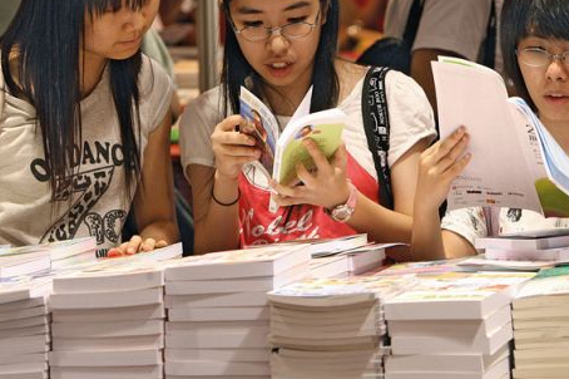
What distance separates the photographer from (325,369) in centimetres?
345

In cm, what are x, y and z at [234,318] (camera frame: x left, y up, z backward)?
(9, -24, -360)

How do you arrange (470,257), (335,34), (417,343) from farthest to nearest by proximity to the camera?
(335,34), (470,257), (417,343)

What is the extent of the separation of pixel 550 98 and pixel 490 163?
0.38 m

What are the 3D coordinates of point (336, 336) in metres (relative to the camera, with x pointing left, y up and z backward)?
(-0.09, -0.26, -3.41)

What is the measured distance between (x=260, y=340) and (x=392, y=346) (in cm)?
34

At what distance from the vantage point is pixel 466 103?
3.91 metres

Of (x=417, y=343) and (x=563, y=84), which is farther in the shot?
(x=563, y=84)

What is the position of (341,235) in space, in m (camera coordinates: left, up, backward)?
(-0.14, -0.11, -4.72)

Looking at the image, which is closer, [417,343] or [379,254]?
[417,343]

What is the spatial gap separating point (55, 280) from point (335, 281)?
0.57 m

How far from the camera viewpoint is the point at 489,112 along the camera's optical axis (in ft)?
12.8

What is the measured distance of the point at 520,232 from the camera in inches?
163

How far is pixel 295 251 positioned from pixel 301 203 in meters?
0.82

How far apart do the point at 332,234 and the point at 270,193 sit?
199 millimetres

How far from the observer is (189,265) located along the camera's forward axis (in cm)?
363

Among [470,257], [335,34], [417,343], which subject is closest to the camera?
[417,343]

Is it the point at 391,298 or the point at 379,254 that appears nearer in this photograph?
the point at 391,298

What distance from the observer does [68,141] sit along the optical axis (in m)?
4.77

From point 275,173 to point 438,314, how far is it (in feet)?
3.23

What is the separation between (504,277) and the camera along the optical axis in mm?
3594

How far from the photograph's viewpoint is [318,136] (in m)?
4.07

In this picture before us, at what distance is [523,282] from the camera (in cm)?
356
